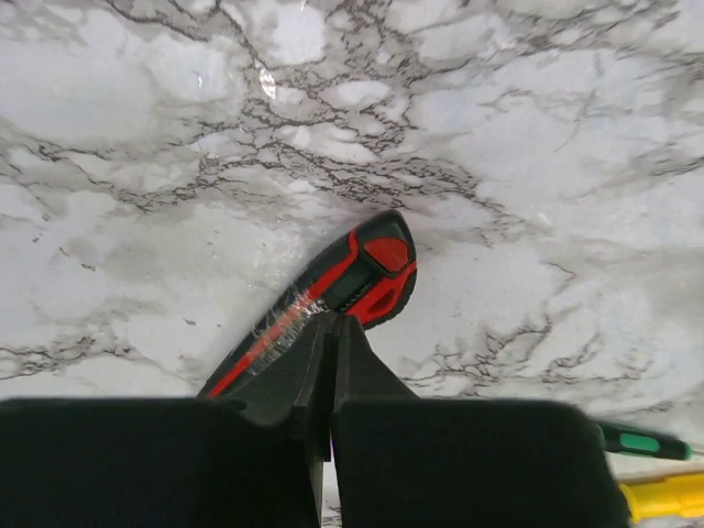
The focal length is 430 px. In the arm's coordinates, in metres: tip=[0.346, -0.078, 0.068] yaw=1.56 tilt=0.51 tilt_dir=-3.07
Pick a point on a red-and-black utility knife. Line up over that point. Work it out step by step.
Red-and-black utility knife: pixel (363, 277)
Going straight down, the gripper lands at: (343, 283)
Error right in the picture ~ 0.008 m
Error up in the picture ~ 0.003 m
Picture right, in the arm's axes = (cos(yaw), sin(yaw)) = (cos(1.56), sin(1.56)) = (0.011, 1.000)
Picture up, in the arm's axes = (-sin(yaw), cos(yaw)) = (-1.000, 0.011)
Move = error right * picture right + error up * picture up = 0.008 * (0.011, 1.000) + 0.003 * (-1.000, 0.011) = (-0.003, 0.008) m
Goal = tip + move = (0.346, -0.078) + (-0.003, 0.008) = (0.343, -0.070) m
Length of the move = sqrt((-0.003)**2 + 0.008**2) = 0.009 m
Lined up before the move (within 0.02 m)? 0.009 < 0.02, so yes
